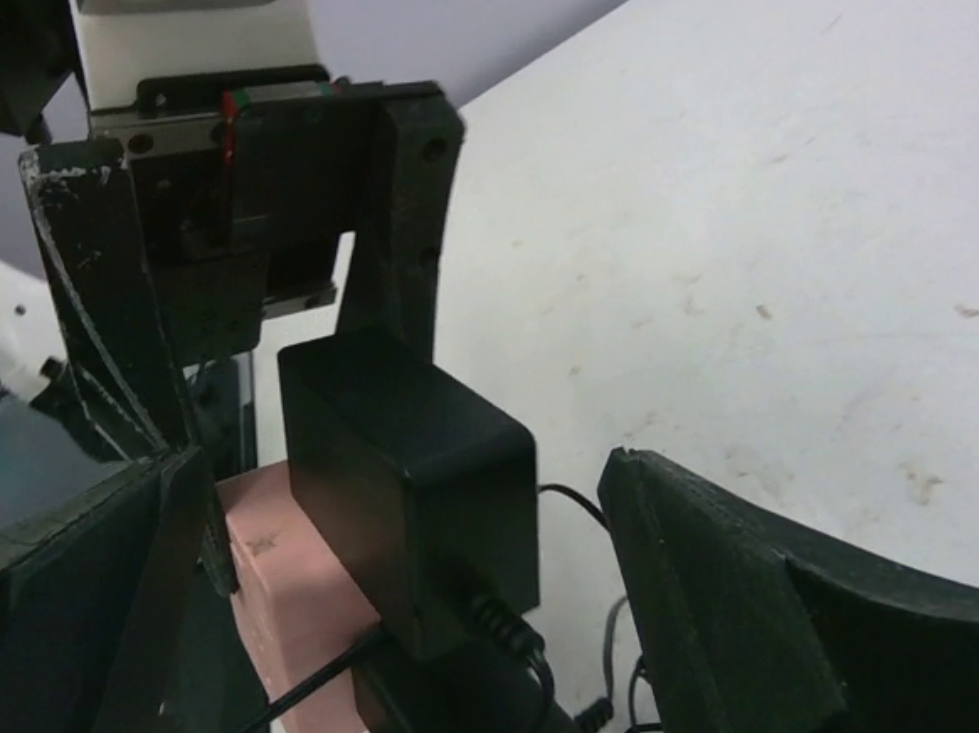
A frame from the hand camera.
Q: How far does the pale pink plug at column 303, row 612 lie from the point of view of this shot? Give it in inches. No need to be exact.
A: The depth is 7 inches.
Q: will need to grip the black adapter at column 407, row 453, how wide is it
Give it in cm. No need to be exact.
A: It's about 8 centimeters across.
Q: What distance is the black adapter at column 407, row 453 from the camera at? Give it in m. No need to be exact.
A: I'd estimate 0.14 meters.
